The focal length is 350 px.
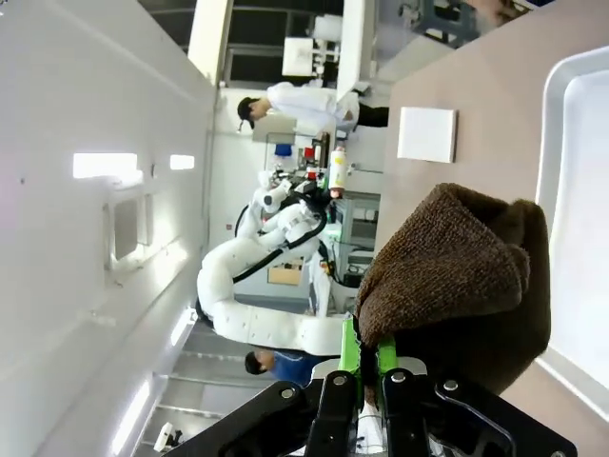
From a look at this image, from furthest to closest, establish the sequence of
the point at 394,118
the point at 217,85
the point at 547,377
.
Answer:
the point at 217,85 > the point at 394,118 > the point at 547,377

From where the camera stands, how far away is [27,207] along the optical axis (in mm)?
1514

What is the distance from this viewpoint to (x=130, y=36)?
2.354 meters

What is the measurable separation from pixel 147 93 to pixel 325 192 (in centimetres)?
273.2

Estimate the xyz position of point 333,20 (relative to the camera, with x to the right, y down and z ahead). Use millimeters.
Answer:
(451, -2882, 3951)

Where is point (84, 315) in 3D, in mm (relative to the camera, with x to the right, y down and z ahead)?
(-1560, 554, 2150)

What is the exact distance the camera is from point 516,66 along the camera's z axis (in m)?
0.401

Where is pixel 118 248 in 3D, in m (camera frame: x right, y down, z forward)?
(-1.537, 0.083, 2.686)

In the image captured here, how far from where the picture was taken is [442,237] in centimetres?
11.9

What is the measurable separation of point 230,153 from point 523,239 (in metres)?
5.679

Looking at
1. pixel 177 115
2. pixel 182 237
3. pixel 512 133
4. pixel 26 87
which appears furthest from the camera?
pixel 182 237

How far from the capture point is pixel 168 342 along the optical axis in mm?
3889

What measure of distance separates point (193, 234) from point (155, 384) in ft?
7.258

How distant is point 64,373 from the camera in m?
1.826

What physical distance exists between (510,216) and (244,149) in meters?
5.674

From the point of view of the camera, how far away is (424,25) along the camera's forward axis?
1.702 m

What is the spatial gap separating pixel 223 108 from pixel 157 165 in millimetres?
2491

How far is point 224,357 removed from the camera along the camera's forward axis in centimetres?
421.0

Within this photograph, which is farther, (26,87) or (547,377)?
(26,87)

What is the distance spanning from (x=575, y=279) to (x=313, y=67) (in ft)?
15.569

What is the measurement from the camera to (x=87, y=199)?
7.061ft

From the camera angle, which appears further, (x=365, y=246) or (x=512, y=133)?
(x=365, y=246)

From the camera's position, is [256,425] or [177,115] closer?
[256,425]
